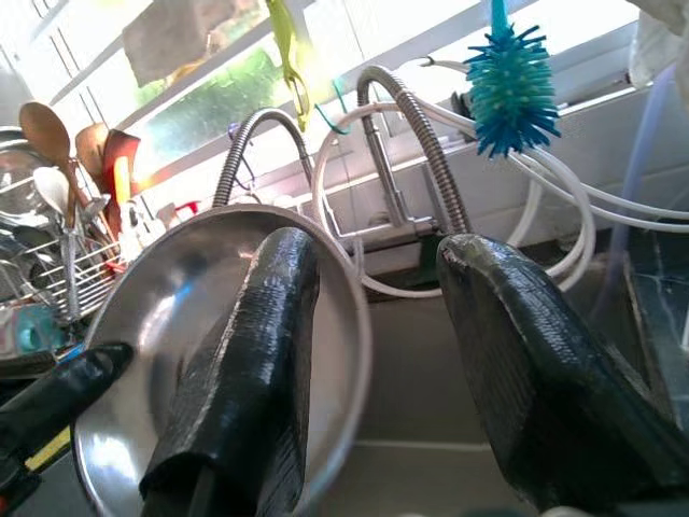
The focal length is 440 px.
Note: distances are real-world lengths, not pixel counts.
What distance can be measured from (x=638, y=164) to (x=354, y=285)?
34.2 centimetres

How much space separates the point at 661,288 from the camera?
307 mm

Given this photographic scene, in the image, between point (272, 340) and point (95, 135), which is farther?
point (95, 135)

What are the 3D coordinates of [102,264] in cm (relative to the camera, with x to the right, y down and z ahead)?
(-40.8, 1.6, 72.2)

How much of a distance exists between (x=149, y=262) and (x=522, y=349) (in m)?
0.212

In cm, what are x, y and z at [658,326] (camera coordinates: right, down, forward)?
(20.3, 4.6, 27.0)

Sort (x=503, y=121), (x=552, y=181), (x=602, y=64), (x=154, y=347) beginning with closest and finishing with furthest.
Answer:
1. (x=154, y=347)
2. (x=503, y=121)
3. (x=552, y=181)
4. (x=602, y=64)

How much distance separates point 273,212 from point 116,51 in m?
0.688

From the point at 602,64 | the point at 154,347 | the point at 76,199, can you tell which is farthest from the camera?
the point at 76,199

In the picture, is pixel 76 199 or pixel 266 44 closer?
pixel 266 44

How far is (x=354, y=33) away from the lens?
0.563m

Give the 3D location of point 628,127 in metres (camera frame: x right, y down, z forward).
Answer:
(0.256, -0.114, 0.377)

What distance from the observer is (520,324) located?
0.061 meters

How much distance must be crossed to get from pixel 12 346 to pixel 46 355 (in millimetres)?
60

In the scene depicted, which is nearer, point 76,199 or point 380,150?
point 380,150

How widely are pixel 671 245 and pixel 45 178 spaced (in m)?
0.818

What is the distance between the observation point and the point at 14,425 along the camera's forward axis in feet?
0.609

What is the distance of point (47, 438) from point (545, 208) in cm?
43.3

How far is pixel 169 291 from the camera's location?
233 mm

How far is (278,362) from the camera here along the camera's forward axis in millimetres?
58

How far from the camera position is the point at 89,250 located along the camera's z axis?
2.393ft

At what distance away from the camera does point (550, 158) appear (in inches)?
12.40

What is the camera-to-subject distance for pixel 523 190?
1.466 feet
